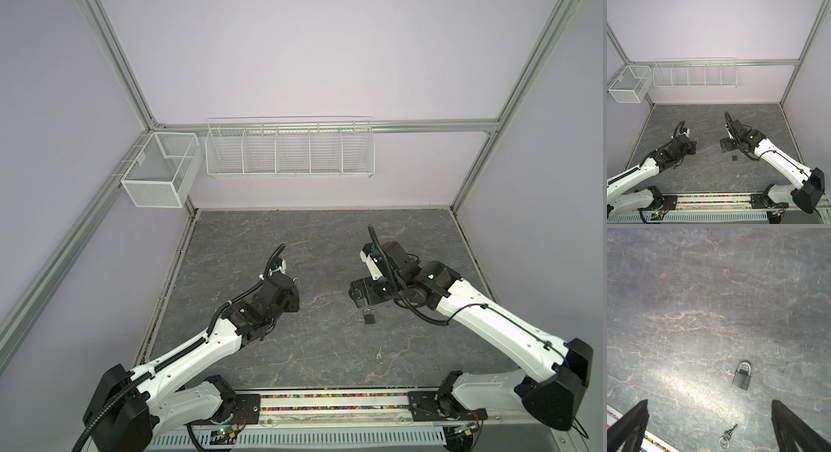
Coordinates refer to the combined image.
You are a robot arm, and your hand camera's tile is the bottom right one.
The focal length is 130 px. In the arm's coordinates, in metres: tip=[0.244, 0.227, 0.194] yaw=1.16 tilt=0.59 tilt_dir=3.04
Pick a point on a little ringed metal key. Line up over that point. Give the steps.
Little ringed metal key: pixel (728, 435)
Going straight down, the gripper lands at: (725, 367)
Error right in the picture ~ 0.004 m
Error up in the picture ~ -0.132 m
Picture right, in the arm's axes = (cos(yaw), sin(yaw)) = (cos(1.16), sin(1.16)) = (0.399, 0.917)
Picture up, in the arm's axes = (-sin(yaw), cos(yaw)) = (-0.917, 0.399)
Move = error right * picture right + error up * picture up = 0.004 * (0.399, 0.917) + (-0.132) * (-0.917, 0.399) = (0.123, -0.049) m
Target = tip + move = (0.244, 0.227) + (0.123, -0.049) = (0.367, 0.178) m
Length of the move = sqrt(0.123**2 + (-0.049)**2) = 0.132 m
Already lined up (within 0.02 m)? 0.132 >= 0.02, so no
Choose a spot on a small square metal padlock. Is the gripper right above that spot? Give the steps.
Small square metal padlock: pixel (741, 380)
Going straight down, the gripper lands at: (725, 367)
Error right in the picture ~ 0.034 m
Error up in the picture ~ -0.020 m
Picture right, in the arm's axes = (cos(yaw), sin(yaw)) = (cos(1.16), sin(1.16)) = (0.399, 0.917)
Picture up, in the arm's axes = (-sin(yaw), cos(yaw)) = (-0.917, 0.399)
Move = error right * picture right + error up * picture up = 0.034 * (0.399, 0.917) + (-0.020) * (-0.917, 0.399) = (0.032, 0.023) m
Target = tip + move = (0.244, 0.227) + (0.032, 0.023) = (0.276, 0.250) m
Length of the move = sqrt(0.032**2 + 0.023**2) = 0.039 m
Lined up (within 0.02 m)? 0.039 >= 0.02, so no
